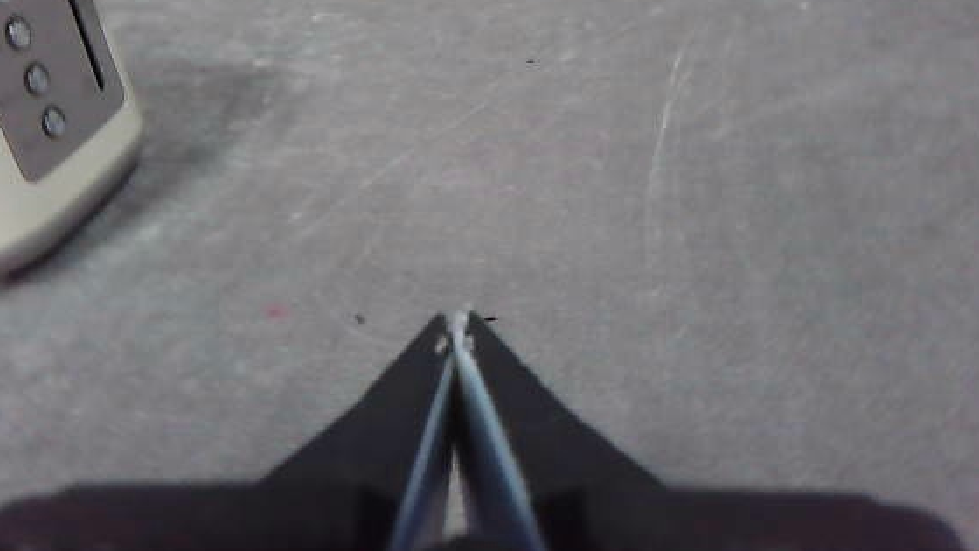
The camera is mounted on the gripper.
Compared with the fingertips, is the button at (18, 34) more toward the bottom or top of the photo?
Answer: top
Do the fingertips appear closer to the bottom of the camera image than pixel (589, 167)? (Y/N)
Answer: Y
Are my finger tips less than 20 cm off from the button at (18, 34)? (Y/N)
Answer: N
